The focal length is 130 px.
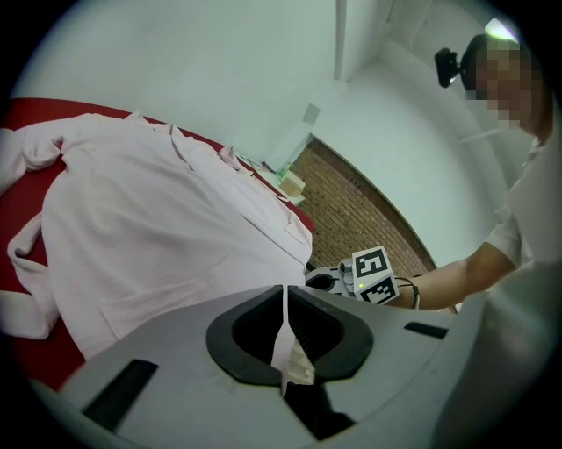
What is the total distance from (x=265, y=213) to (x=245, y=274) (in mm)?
220

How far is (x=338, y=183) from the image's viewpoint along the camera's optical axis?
1.558m

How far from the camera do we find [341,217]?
1623 millimetres

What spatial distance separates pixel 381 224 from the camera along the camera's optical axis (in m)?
1.496

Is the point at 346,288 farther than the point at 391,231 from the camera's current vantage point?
No

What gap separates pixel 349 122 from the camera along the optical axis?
1.228m

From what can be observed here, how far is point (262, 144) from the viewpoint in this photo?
113.7cm

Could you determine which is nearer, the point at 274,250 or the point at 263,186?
the point at 274,250

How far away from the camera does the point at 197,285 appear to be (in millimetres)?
108

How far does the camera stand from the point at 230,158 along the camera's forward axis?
0.498m

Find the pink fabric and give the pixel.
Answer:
[285,346]

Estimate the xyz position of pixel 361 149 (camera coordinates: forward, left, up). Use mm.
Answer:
(1276, -884, 825)

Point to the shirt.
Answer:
(158,229)

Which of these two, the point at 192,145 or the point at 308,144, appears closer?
the point at 192,145

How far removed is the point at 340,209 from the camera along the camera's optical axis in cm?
160.7

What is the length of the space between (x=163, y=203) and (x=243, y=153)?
1.065 metres

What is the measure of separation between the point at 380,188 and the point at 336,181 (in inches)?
21.06

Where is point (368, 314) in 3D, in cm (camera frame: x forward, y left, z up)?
(5.4, -4.4, -4.9)

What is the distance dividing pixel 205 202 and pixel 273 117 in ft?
3.691
